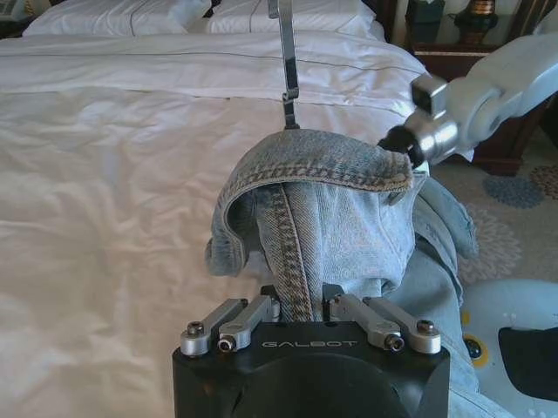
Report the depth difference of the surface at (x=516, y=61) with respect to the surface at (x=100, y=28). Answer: -109.7 cm
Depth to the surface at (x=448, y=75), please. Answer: 140.7 cm
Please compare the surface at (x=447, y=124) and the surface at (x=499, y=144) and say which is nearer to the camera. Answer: The surface at (x=447, y=124)
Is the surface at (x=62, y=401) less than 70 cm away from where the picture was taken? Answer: Yes
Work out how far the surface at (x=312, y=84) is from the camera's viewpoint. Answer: 101.4 cm
